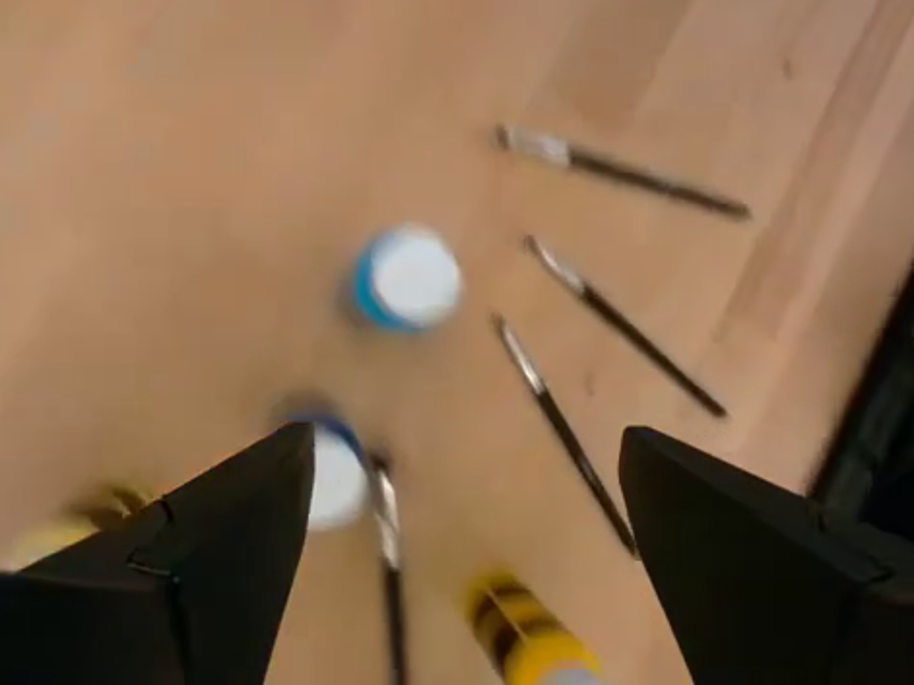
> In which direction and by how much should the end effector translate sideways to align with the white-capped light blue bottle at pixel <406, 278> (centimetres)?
1.1 cm to the left to line up with the white-capped light blue bottle at pixel <406, 278>.
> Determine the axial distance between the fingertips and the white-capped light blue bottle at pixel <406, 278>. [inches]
I'd say 3.5 in.
